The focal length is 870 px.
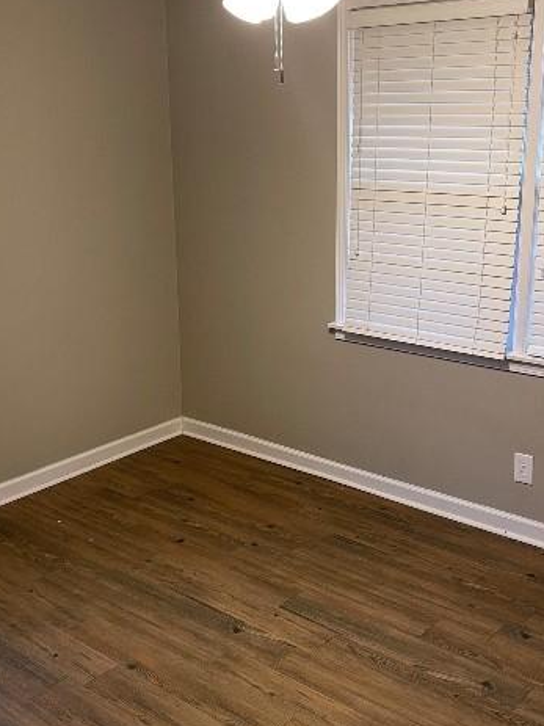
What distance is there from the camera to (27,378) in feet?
13.2

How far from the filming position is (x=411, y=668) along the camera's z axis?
9.42ft

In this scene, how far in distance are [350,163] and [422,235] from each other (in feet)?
1.51

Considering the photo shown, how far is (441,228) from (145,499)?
182 cm

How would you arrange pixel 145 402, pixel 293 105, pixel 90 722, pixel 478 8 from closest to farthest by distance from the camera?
pixel 90 722 < pixel 478 8 < pixel 293 105 < pixel 145 402

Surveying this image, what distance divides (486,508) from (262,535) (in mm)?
954

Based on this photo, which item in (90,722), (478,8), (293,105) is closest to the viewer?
(90,722)

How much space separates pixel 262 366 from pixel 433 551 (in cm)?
129

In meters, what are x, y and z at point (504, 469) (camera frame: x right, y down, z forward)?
(0.95, 0.44, 3.64)

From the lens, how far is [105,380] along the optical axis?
4.37 metres

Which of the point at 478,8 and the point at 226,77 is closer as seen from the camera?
the point at 478,8

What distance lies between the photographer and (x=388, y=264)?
376cm

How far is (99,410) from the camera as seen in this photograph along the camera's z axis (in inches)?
172

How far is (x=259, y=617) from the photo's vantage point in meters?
3.16

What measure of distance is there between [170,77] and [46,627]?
8.84 ft

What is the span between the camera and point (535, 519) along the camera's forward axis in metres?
3.60

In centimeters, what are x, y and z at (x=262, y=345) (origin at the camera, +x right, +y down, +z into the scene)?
(-5, -9, 433)

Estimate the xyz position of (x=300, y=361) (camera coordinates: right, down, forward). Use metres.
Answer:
(0.13, -0.01, 4.19)

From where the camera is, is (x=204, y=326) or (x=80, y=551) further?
(x=204, y=326)

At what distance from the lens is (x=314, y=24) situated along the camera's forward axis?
3.70m

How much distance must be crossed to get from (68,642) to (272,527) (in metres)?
1.09

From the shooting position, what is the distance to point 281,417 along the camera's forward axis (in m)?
4.36

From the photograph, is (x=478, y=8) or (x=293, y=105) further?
(x=293, y=105)
